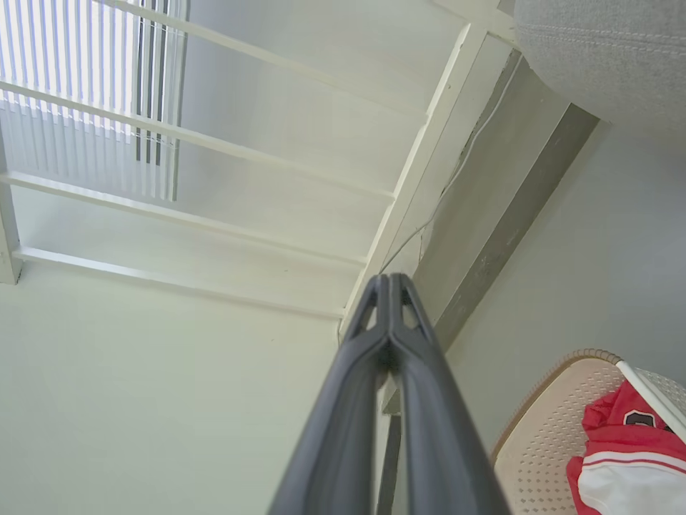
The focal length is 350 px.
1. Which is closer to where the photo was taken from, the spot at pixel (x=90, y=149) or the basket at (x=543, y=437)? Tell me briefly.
The basket at (x=543, y=437) is closer to the camera.
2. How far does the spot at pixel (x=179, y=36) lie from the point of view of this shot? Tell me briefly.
72.2 centimetres from the camera.
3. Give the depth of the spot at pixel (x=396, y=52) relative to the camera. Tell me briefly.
Depth: 87.3 centimetres.
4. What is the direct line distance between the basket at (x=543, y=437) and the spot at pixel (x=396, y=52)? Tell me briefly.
~89.0 centimetres
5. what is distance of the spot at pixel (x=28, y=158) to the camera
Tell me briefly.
About 89.7 centimetres from the camera.
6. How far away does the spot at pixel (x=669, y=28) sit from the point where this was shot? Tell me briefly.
17.1 centimetres from the camera.
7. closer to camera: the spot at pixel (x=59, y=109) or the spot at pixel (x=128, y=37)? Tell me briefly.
The spot at pixel (x=128, y=37) sits closer.
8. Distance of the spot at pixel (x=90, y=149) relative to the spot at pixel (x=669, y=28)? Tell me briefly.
It comes to 110.0 centimetres.
